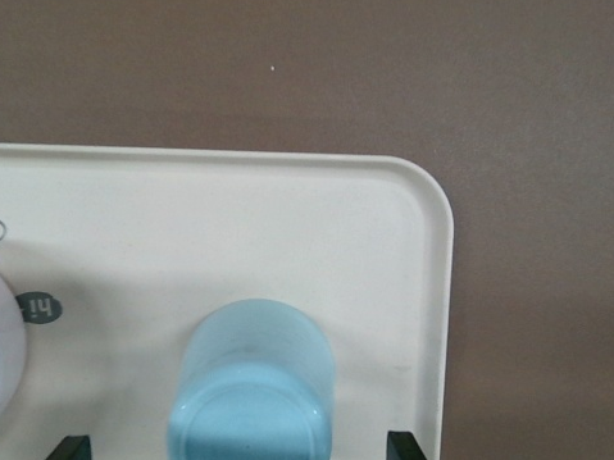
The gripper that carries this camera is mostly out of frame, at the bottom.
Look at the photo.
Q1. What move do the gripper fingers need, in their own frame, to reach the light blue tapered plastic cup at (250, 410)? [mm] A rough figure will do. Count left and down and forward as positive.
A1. [-3, -15, -10]

